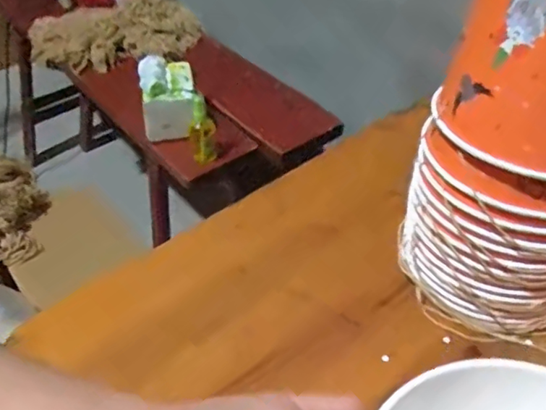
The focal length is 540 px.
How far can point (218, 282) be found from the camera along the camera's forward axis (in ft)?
1.674

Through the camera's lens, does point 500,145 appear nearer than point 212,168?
Yes

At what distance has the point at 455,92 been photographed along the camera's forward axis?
396 millimetres

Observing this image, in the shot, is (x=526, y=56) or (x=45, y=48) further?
(x=45, y=48)

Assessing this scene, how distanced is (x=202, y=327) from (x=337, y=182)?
0.223 metres

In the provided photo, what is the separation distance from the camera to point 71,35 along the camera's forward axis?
4.272 feet

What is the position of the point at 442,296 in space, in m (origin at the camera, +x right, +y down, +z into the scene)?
(0.150, 0.081, 0.475)

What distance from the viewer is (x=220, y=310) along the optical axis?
49.7 centimetres

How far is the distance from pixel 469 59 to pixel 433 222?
132 millimetres

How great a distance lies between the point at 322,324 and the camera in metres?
0.482

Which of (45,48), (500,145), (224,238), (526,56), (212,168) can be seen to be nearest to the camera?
(526,56)

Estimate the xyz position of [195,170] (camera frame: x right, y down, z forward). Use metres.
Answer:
(-0.140, -0.061, 0.989)

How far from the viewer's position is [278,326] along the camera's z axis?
484 millimetres

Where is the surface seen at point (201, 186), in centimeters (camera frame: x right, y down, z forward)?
(-13.4, -3.4, 102.2)

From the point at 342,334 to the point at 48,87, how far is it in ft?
4.931

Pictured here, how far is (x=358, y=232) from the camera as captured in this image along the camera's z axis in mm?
555

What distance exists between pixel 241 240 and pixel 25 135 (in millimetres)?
1493

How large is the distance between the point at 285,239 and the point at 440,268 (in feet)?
0.509

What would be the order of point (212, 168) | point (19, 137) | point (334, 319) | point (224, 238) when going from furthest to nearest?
point (19, 137) > point (212, 168) > point (224, 238) > point (334, 319)

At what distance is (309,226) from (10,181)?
655 millimetres

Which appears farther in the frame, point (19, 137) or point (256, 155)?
point (19, 137)

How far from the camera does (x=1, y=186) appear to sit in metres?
0.945

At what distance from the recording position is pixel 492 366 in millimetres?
288
